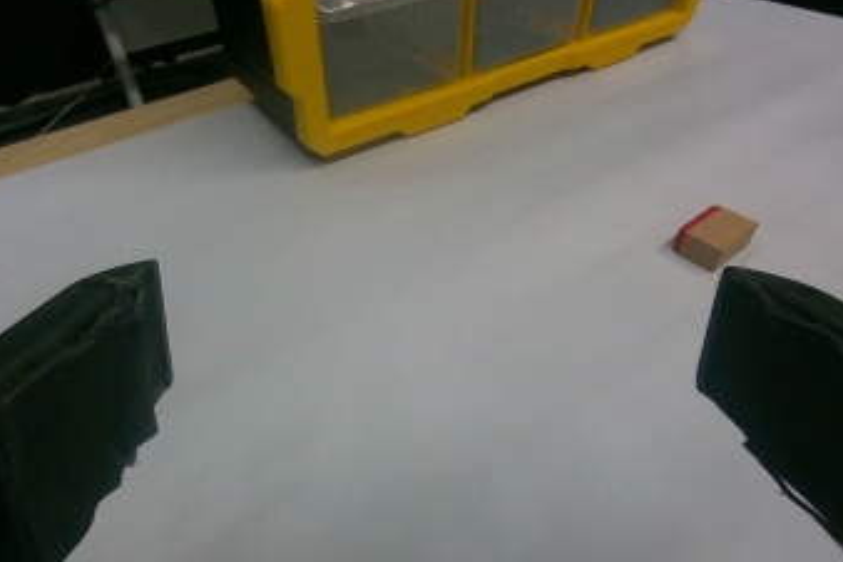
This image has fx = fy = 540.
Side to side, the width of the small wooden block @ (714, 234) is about 2.8 cm.
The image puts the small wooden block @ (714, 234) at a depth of 27.8 cm.
